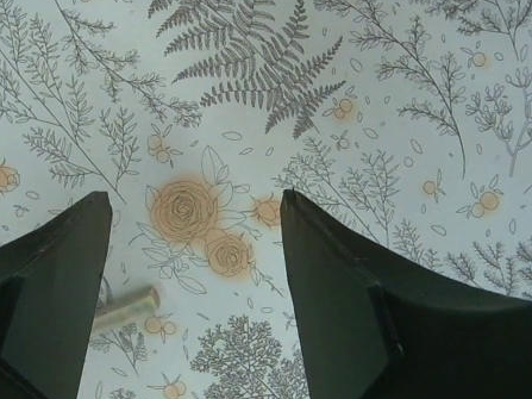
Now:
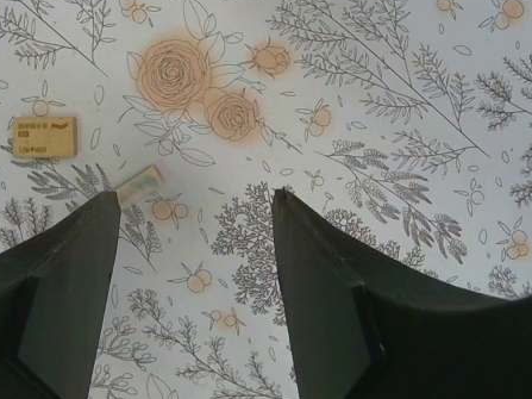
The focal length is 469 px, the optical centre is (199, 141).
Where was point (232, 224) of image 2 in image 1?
[212, 347]
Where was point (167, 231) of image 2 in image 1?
[154, 343]
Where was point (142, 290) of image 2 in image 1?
[123, 390]
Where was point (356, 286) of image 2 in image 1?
on the gripper
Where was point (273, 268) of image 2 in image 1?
[240, 390]
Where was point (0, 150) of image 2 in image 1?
hidden
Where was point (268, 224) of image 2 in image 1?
[243, 352]
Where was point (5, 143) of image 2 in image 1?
hidden
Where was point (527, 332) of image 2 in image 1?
on the gripper
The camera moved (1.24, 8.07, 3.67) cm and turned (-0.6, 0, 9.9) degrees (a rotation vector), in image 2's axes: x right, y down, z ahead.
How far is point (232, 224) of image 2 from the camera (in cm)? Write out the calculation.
Same point in image 1: (212, 347)
Lens distortion: small
Corrected for the turn = (212, 347) rotated by (0.6, 0, -9.9) degrees = (247, 336)
Shift in y = 336 - 224 = 112 px
Pixels from centre = 336 - 141 = 195 px
Depth = (focal length * move down - pixels from centre * move ahead) / shift = (469 * 8.07 - 195 * 3.67) / 112 = (3784.83 - 715.65) / 112 = 3069.18 / 112 = 27.4 cm
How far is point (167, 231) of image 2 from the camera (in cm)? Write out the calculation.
Same point in image 1: (154, 343)
Lens distortion: small
Corrected for the turn = (154, 343) rotated by (0.6, 0, -9.9) degrees = (189, 342)
Shift in y = 342 - 231 = 111 px
Pixels from centre = 342 - 141 = 201 px
Depth = (focal length * move down - pixels from centre * move ahead) / shift = (469 * 8.07 - 201 * 3.67) / 111 = (3784.83 - 737.67) / 111 = 3047.16 / 111 = 27.5 cm
